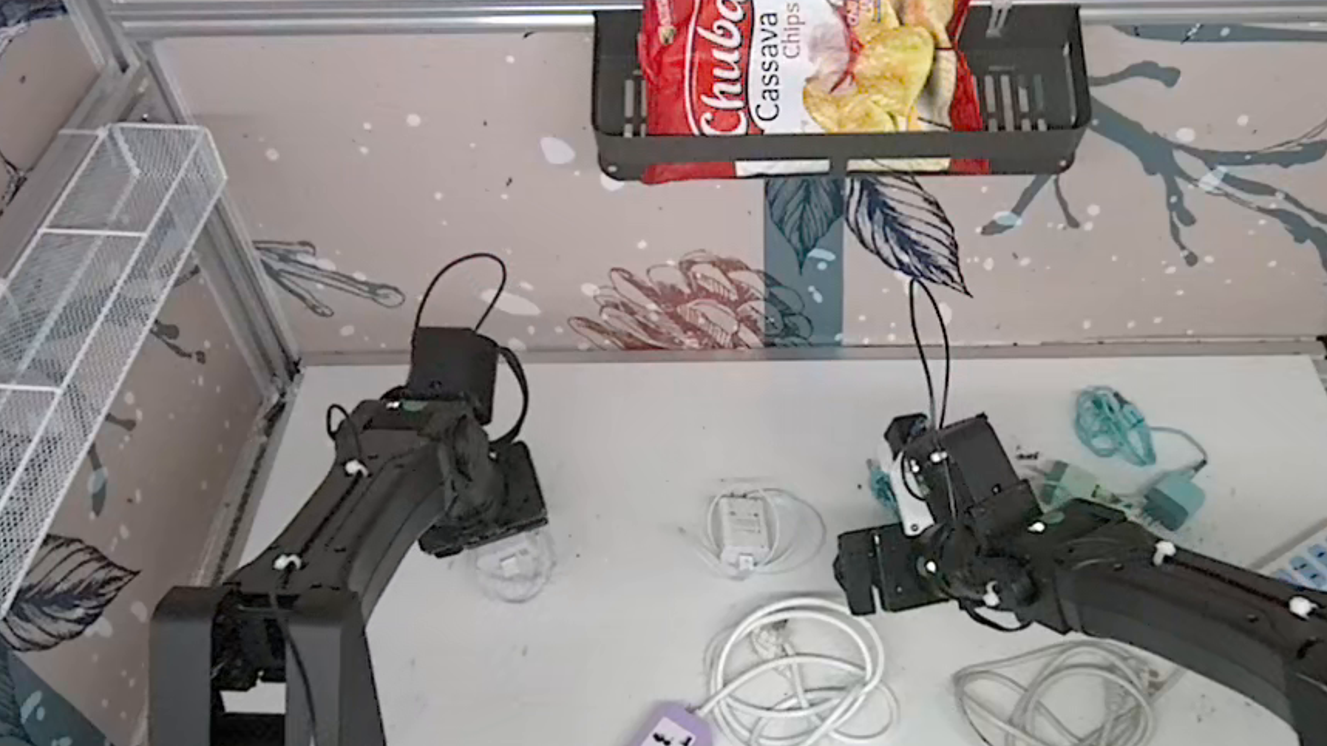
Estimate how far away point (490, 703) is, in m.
0.970
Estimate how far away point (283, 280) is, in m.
1.217
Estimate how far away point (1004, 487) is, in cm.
76.1
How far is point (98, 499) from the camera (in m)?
0.967
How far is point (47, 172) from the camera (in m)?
0.882
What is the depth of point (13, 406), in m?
0.779
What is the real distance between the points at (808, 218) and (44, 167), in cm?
68.3
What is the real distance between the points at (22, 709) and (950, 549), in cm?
71.5
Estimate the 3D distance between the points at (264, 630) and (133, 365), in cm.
37.1
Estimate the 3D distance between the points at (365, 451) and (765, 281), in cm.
64.2
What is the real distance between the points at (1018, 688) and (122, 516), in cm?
80.8
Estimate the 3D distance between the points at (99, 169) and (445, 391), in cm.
39.3
